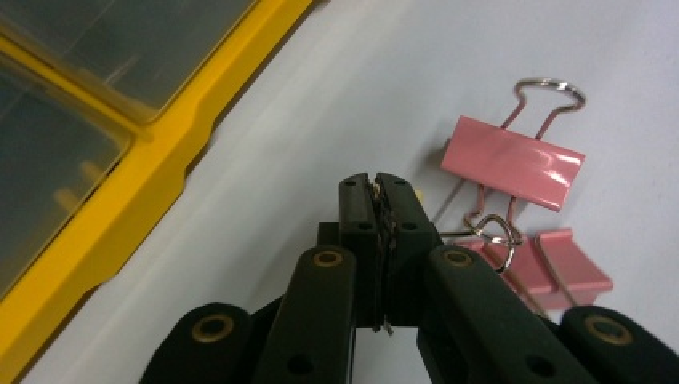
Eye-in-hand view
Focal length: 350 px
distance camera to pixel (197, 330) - 5.7 centimetres
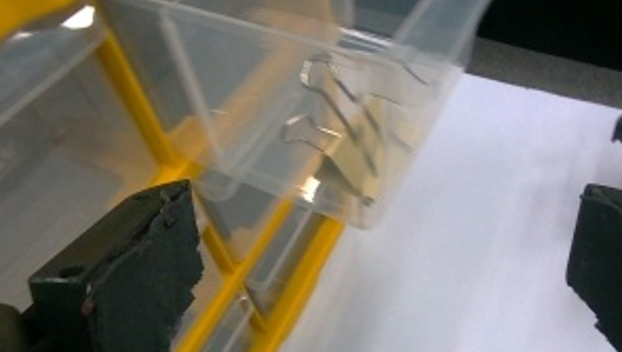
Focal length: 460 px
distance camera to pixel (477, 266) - 38.3 centimetres
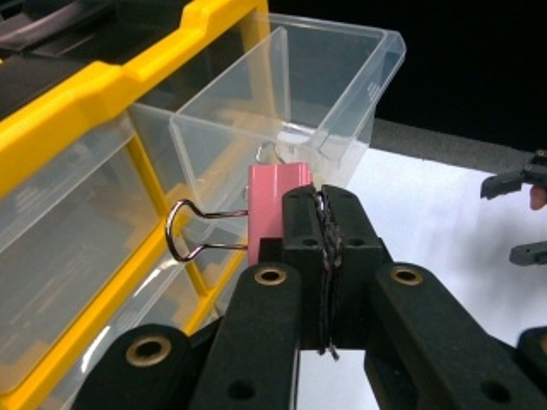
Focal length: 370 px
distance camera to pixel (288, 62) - 25.1 centimetres
